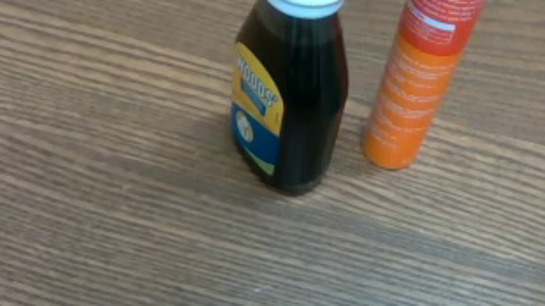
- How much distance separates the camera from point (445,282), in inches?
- Estimated at 9.1 inches.
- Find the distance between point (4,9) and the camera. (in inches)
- Roughly 12.2 inches from the viewpoint.
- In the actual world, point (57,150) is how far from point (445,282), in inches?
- Estimated: 6.8 inches.
